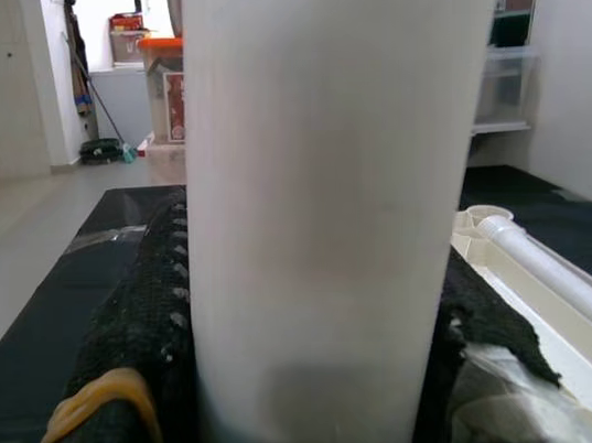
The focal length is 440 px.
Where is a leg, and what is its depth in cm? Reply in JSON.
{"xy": [330, 138], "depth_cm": 5.5}
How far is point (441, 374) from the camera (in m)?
0.06
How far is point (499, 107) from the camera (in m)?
0.79
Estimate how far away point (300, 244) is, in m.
0.06
